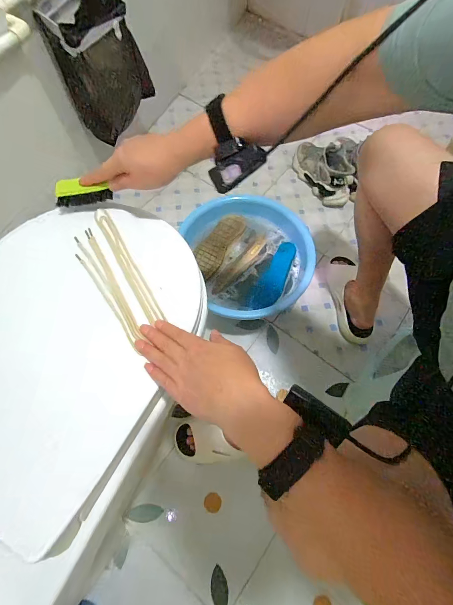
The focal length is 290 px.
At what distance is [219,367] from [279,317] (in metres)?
0.588

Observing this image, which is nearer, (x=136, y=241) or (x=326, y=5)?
(x=136, y=241)

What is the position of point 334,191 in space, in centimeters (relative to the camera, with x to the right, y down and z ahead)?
(35.6, -36.3, 96.0)

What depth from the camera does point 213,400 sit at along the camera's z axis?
0.301 meters

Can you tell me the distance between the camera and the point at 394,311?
857 millimetres

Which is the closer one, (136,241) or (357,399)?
(136,241)

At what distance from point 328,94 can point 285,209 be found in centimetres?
57.3

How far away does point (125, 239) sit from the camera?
1.496 feet

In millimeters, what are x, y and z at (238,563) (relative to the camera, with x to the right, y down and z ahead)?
(27, 596, 669)

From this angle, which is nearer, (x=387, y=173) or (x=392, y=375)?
(x=387, y=173)

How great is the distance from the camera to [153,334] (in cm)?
38.2

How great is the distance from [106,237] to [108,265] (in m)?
0.051

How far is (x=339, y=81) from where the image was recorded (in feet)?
0.919

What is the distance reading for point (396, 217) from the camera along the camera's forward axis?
58.2 cm

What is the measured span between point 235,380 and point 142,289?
0.668 feet

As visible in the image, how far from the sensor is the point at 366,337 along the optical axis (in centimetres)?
82.7

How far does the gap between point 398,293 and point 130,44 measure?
0.998 meters

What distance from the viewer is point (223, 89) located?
1.411 meters

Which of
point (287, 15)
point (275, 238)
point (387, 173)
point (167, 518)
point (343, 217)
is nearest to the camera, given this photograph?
point (387, 173)

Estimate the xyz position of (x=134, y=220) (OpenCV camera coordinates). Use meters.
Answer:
(-0.148, -0.132, 0.473)

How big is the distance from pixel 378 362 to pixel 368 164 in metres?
0.510

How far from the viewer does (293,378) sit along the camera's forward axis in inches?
31.78

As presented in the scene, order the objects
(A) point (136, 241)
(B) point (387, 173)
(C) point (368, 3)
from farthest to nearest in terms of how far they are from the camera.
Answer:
1. (C) point (368, 3)
2. (B) point (387, 173)
3. (A) point (136, 241)
